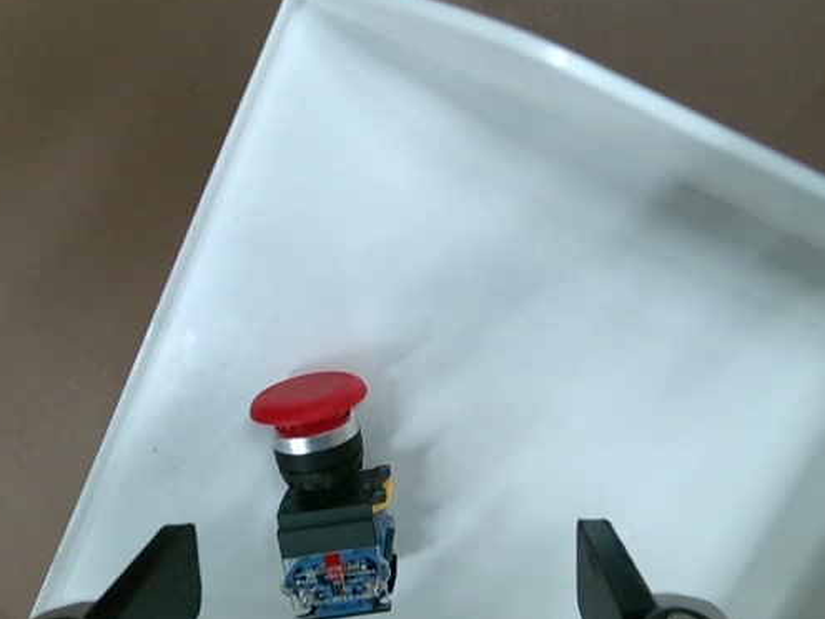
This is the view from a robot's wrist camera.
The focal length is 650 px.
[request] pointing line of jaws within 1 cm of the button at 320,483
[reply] no
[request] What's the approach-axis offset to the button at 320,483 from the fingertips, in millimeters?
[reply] 46 mm or so.
